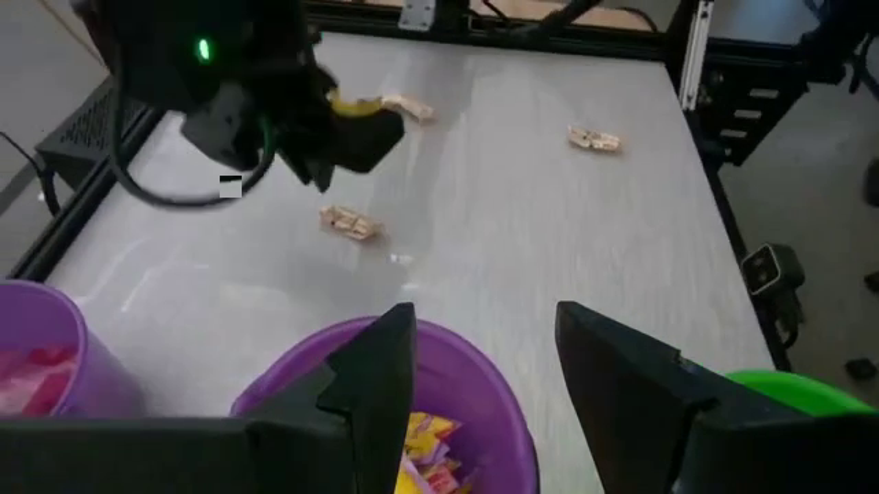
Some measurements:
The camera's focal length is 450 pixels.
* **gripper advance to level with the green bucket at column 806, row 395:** 12.5 centimetres
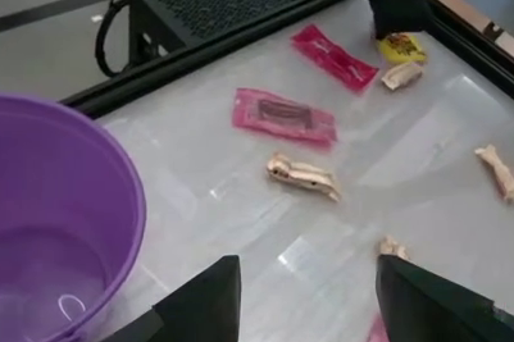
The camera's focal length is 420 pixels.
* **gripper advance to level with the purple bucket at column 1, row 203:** 15.9 centimetres
